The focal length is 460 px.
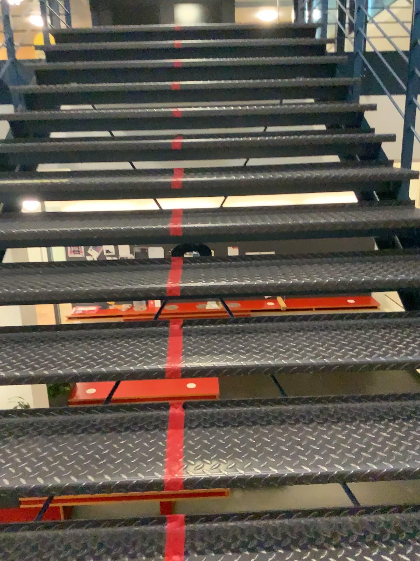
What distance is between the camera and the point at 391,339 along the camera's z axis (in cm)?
155

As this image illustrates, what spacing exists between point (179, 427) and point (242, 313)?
0.52 meters

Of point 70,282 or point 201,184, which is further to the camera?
point 201,184

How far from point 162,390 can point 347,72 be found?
97.2 inches

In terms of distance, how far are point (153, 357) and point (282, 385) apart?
0.43 metres

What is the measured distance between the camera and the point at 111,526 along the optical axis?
48.7 inches

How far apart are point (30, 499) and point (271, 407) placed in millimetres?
741

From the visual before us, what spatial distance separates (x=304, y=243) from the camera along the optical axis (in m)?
2.05

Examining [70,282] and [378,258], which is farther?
[378,258]

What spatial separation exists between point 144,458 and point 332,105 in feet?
7.78

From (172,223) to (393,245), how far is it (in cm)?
99

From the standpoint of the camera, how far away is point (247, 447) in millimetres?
1306

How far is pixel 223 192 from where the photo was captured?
2.31 meters

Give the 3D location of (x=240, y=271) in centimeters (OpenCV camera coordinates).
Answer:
(12, -1, 180)

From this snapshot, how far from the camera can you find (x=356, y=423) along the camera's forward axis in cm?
141

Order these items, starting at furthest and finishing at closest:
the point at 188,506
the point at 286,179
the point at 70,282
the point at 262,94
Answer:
the point at 262,94
the point at 286,179
the point at 70,282
the point at 188,506

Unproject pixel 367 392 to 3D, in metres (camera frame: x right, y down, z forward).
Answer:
(0.51, 0.38, 1.50)

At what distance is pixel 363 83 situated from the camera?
2889mm

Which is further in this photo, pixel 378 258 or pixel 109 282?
pixel 378 258

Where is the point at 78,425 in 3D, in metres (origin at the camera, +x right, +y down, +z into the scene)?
(-0.40, 0.47, 1.44)

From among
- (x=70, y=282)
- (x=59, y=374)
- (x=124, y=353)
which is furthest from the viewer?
(x=70, y=282)

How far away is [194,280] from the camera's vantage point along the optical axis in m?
1.74

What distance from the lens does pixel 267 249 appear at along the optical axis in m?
2.03
